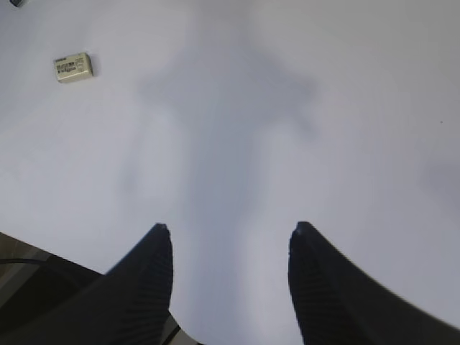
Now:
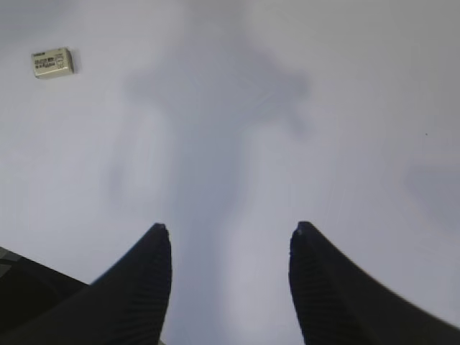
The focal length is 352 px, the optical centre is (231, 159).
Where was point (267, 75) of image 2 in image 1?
[281, 69]
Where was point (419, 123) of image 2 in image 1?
[436, 111]
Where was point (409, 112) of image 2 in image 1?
[425, 101]
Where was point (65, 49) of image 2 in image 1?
[85, 53]
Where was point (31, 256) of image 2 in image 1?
[59, 254]
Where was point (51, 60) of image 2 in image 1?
[72, 65]
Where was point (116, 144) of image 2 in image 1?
[135, 143]
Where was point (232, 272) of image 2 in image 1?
[252, 264]
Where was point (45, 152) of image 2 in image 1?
[69, 153]
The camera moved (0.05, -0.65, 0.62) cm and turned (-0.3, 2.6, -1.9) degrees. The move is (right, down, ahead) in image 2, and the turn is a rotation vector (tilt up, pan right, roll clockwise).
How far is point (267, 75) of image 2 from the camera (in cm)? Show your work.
In image 1: (281, 69)
Lens distortion: small
With the camera's turn undone = (281, 69) rotated by (0.3, -2.6, 1.9) degrees = (268, 69)
Shift in y = 69 − 75 = -6 px, too small to triangulate
Depth by eye ≈ 33.6 cm
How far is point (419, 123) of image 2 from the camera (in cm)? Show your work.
In image 1: (436, 111)
Lens distortion: small
With the camera's turn undone = (436, 111) rotated by (0.3, -2.6, 1.9) degrees = (417, 117)
Shift in y = 117 − 123 = -6 px, too small to triangulate
Depth by eye ≈ 33.3 cm
